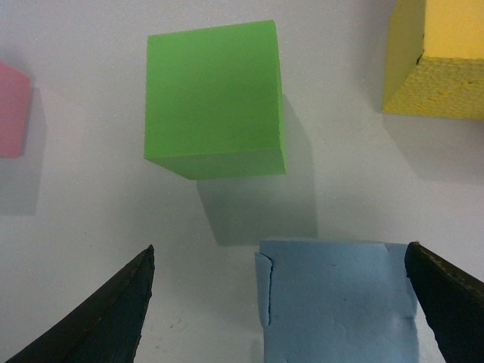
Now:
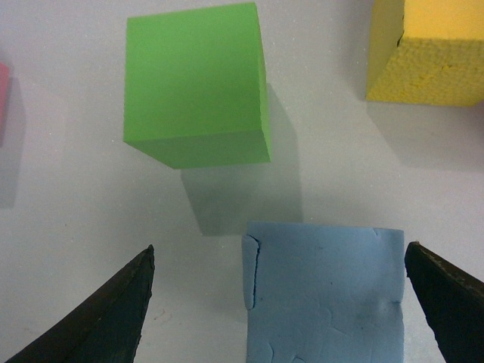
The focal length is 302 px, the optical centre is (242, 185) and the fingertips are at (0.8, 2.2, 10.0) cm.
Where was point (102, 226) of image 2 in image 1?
[120, 234]
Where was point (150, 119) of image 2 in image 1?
[170, 137]
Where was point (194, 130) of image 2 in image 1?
[214, 148]
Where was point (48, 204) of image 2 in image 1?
[68, 212]
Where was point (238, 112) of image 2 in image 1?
[257, 131]
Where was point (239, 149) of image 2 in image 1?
[256, 164]
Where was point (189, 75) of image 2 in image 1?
[208, 93]
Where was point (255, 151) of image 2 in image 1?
[272, 165]
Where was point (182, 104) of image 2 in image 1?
[201, 123]
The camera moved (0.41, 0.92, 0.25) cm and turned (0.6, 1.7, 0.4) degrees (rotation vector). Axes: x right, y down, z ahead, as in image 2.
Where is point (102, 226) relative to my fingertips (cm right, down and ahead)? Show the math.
In image 1: (120, 234)
Lens distortion: small
Corrected for the turn = (120, 234) rotated by (-0.6, -1.7, -0.4) degrees = (110, 239)
Parallax in y = 239 − 226 = 13 px
Pixels from centre = 239 − 185 = 54 px
Depth = (focal length × move down − pixels from centre × move ahead) / parallax = (302 × 0.92 − 54 × 0.25) / 13 = (277.84 − 13.5) / 13 = 264.34 / 13 = 20.3 cm
Right of the camera = (x − centre x) × depth / focal length = (102 − 242) × 20.3 / 302 = -9.4 cm
Down from the camera = (y − centre y) × depth / focal length = (226 − 185) × 20.3 / 302 = 2.8 cm
From the fingertips = (right, down, depth) − fingertips = (-9.4, 2.8, 20.3) − (0.8, 2.2, 10.0) = (-10.2, 0.6, 10.3) cm
Between the fingers? no
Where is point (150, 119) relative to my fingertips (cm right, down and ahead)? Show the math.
In image 1: (170, 137)
Lens distortion: small
Corrected for the turn = (170, 137) rotated by (-0.6, -1.7, -0.4) degrees = (160, 140)
Parallax in y = 140 − 119 = 21 px
Pixels from centre = 140 − 185 = -45 px
Depth = (focal length × move down − pixels from centre × move ahead) / parallax = (302 × 0.92 − (-45) × 0.25) / 21 = (277.84 − (-11.25)) / 21 = 289.09 / 21 = 13.8 cm
Right of the camera = (x − centre x) × depth / focal length = (150 − 242) × 13.8 / 302 = -4.2 cm
Down from the camera = (y − centre y) × depth / focal length = (119 − 185) × 13.8 / 302 = -3.0 cm
From the fingertips = (right, down, depth) − fingertips = (-4.2, -3.0, 13.8) − (0.8, 2.2, 10.0) = (-5.0, -5.2, 3.8) cm
Between the fingers? no
